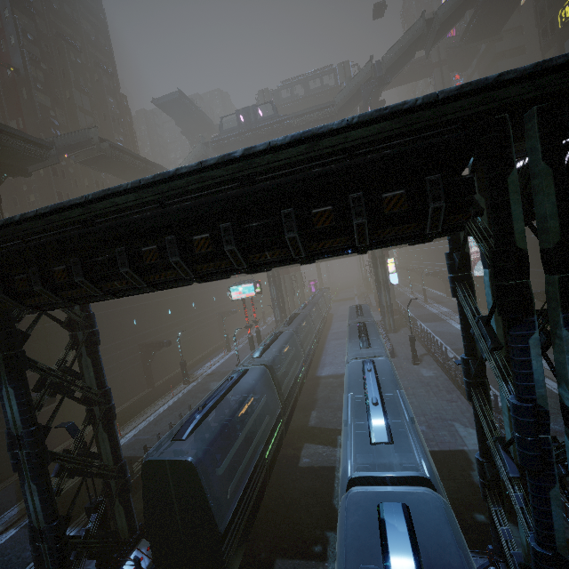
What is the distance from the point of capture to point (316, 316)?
40.8 m

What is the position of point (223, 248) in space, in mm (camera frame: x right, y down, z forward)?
(-1365, -807, 6375)

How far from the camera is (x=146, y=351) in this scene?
30016mm

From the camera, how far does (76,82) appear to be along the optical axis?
39.9m

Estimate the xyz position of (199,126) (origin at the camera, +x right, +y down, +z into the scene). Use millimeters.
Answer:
(-16955, -31513, 56812)

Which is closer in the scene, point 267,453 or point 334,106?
point 267,453

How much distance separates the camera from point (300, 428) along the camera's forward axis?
1981 cm

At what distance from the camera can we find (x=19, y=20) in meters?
33.0

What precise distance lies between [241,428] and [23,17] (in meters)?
53.0

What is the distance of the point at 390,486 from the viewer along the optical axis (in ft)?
21.0

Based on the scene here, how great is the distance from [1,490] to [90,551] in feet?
40.6

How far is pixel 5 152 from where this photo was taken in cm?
2283

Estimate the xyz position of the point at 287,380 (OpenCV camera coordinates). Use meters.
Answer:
(0.22, 6.71, 19.80)

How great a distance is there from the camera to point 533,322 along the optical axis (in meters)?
5.26

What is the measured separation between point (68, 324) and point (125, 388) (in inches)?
816

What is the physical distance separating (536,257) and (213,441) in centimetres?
3091

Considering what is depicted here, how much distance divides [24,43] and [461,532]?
5761 cm

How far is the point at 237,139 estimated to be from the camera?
4069 cm

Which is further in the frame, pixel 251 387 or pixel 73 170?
pixel 73 170

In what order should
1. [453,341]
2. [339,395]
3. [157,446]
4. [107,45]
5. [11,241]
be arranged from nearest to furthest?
[11,241] → [157,446] → [339,395] → [453,341] → [107,45]

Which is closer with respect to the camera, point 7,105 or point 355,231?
point 355,231

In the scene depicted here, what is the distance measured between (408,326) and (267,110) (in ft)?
162

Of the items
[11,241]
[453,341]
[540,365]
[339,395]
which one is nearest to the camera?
[540,365]
